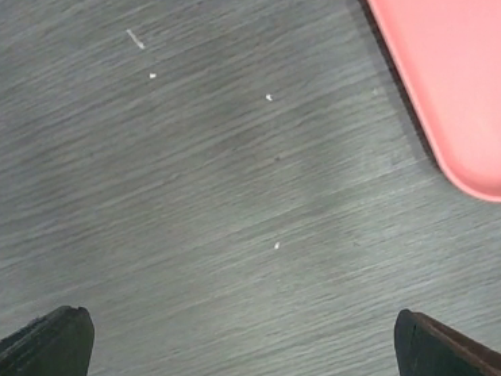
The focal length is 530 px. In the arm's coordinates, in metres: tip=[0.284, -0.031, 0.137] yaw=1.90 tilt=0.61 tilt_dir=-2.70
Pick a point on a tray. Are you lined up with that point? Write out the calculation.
Tray: at (482, 7)
Going straight down, the gripper lands at: (262, 224)
Gap right in the picture ≈ 0.095 m
Gap up in the picture ≈ 0.100 m
Picture right, in the arm's axes = (cos(yaw), sin(yaw)) = (cos(1.90), sin(1.90)) = (-0.323, 0.946)
Picture up, in the arm's axes = (-sin(yaw), cos(yaw)) = (-0.946, -0.323)
Move = gap right × picture right + gap up × picture up = 0.095 × (-0.323, 0.946) + 0.100 × (-0.946, -0.323) = (-0.125, 0.058) m
Target = tip + move = (0.284, -0.031) + (-0.125, 0.058) = (0.159, 0.027) m
Length of the move = √((-0.125)² + 0.058²) = 0.138 m
Lined up (within 0.02 m)? 0.138 ≥ 0.02, so no
